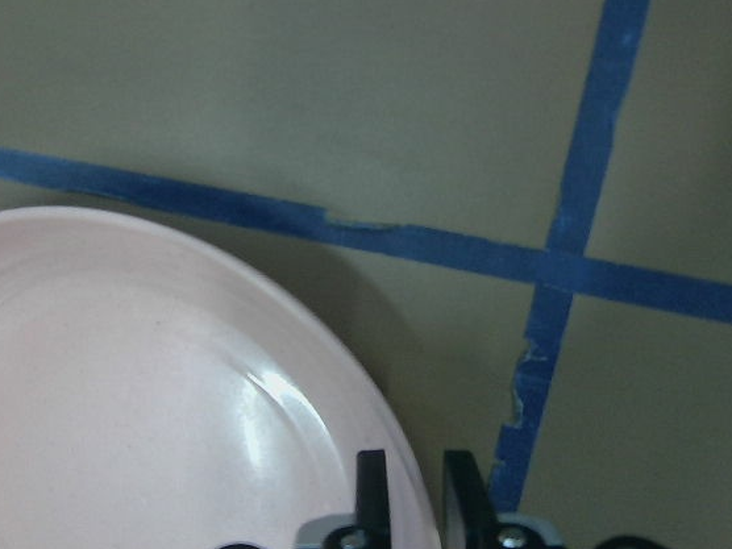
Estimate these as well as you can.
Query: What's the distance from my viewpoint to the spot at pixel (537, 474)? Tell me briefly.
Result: Roughly 17.4 cm.
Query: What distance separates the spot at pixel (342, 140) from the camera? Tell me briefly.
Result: Somewhere near 16.3 cm.
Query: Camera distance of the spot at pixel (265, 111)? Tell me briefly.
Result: Maybe 16.6 cm.
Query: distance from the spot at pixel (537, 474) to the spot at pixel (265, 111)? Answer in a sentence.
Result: My estimate is 12.7 cm.
